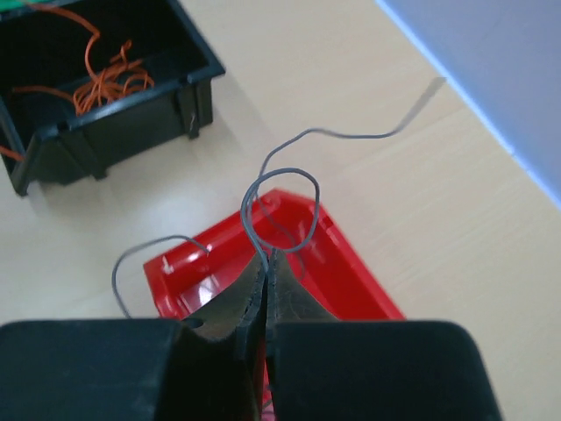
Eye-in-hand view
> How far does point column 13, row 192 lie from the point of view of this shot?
28.4 centimeters
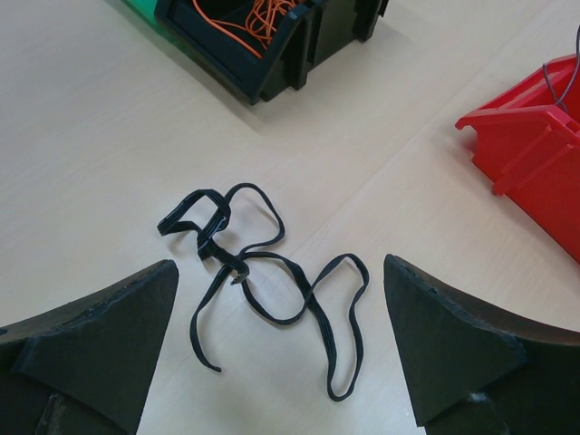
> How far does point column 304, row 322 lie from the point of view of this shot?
22.4 centimeters
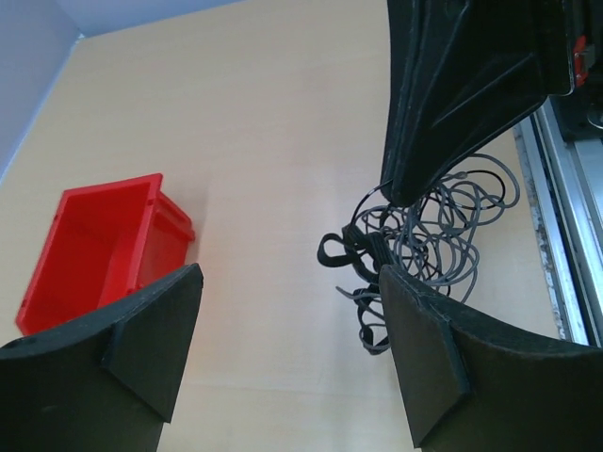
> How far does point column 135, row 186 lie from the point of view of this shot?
36.3 centimeters
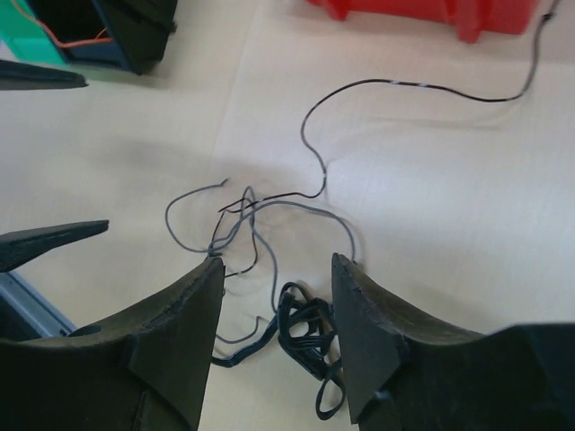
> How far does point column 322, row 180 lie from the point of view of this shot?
24.1 centimeters
